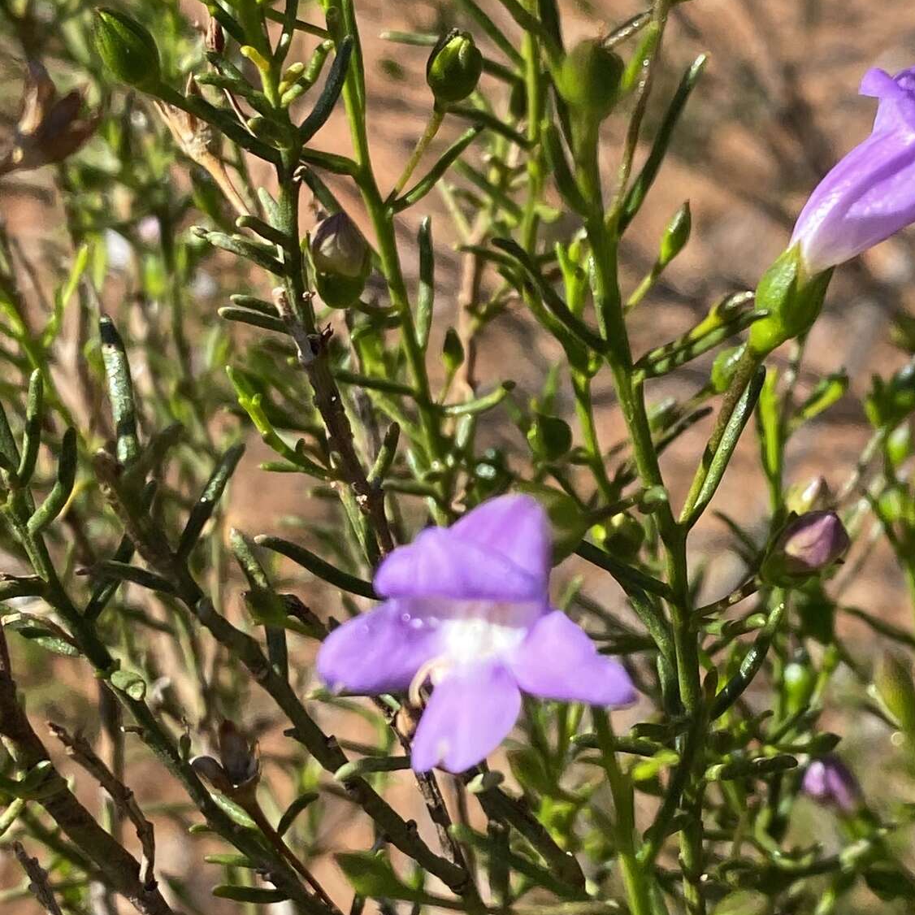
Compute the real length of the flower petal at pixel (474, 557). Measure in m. 0.011 m.
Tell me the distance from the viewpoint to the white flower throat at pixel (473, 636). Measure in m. 0.143 m.
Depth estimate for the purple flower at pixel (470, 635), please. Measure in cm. 14.4 cm.
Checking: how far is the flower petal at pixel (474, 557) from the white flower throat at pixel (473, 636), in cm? 0.8 cm.
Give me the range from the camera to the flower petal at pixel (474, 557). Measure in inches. 5.4 in.
